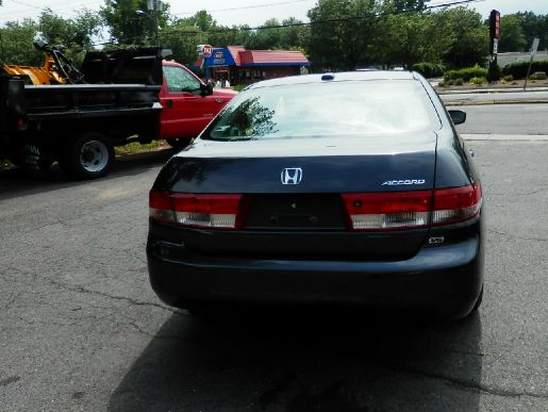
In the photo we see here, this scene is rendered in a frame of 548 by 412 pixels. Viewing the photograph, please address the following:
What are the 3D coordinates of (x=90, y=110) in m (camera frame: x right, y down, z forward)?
(-2.92, -1.53, 8.27)

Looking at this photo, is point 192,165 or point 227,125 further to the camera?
point 227,125

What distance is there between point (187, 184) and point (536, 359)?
2.05m

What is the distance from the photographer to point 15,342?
3.24 meters

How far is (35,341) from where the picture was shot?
3.24m

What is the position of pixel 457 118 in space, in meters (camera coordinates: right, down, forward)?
(1.82, -0.87, 5.11)

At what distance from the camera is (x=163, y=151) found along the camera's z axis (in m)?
11.8

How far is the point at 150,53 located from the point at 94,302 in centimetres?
709

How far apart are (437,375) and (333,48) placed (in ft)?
188

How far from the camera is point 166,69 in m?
10.1

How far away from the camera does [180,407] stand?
2513mm

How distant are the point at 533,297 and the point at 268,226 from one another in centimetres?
207

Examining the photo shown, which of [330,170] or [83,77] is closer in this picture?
[330,170]

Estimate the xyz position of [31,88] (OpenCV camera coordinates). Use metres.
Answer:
(-3.50, -1.69, 7.48)

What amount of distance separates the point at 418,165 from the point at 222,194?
95 cm

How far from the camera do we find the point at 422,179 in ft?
7.79

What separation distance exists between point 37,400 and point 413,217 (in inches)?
80.7

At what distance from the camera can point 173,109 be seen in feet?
32.7

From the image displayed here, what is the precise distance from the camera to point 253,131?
312cm

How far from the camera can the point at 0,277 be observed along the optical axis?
435cm

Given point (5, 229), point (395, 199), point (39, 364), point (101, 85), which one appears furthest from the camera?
point (101, 85)

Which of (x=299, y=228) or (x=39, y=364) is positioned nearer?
(x=299, y=228)

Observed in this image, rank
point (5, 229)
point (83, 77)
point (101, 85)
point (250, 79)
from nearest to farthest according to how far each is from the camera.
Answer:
1. point (5, 229)
2. point (101, 85)
3. point (83, 77)
4. point (250, 79)
